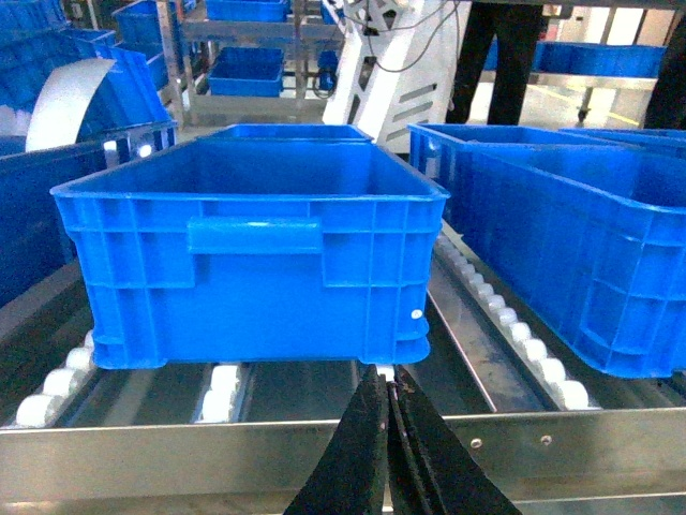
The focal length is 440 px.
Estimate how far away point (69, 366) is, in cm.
41.5
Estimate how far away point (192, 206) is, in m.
0.329
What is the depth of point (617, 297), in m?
0.386
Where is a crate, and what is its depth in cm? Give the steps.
Location: (257, 291)
Endpoints: (76, 249), (434, 241)
Apparent size = √((434 − 76)² + (249 − 241)²) = 358 px
Real size ≈ 29.0 cm
Depth = focal length × real size ÷ apparent size = 440 × 29.0 ÷ 358 = 35.6 cm
